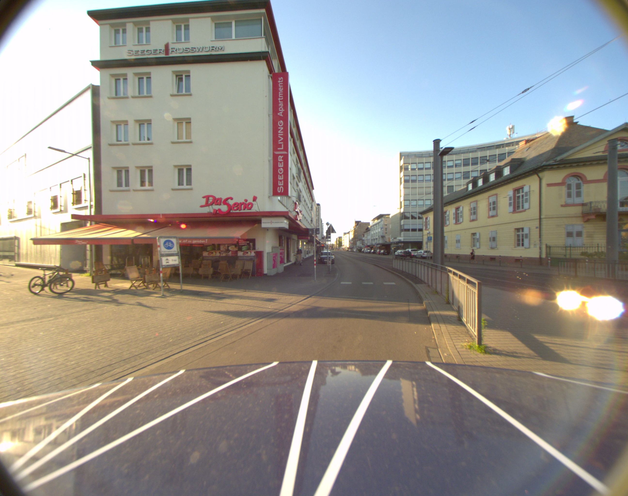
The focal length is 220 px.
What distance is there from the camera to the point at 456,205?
3361cm

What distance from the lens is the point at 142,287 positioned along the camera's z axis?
9588mm

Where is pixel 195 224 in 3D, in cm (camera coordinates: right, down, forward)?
(-694, -149, 1280)

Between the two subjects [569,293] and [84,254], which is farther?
[84,254]

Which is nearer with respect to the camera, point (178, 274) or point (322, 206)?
point (178, 274)

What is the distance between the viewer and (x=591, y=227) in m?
18.7

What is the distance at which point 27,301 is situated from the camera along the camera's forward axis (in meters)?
7.99

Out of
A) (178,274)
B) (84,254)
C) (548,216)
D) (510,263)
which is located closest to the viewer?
(178,274)

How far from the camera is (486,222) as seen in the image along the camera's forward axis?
2726 cm

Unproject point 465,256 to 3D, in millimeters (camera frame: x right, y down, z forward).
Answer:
(21400, 792, 31487)

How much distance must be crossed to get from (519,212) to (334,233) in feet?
67.1

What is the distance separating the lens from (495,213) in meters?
25.6

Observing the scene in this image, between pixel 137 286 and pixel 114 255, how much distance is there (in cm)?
545

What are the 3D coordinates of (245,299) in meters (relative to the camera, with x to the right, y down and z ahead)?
(-2.43, 1.72, 7.69)

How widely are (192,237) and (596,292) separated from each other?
16.3 meters

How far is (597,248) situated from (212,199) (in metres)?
26.4

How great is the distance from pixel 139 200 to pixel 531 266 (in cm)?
3118

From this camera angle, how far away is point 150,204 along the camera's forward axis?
43.6 ft

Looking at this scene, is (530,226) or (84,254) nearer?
(84,254)

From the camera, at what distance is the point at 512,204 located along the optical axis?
2327cm

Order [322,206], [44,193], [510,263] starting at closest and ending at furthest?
[44,193] < [510,263] < [322,206]

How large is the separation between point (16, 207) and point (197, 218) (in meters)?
24.5

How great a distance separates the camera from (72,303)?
761 cm
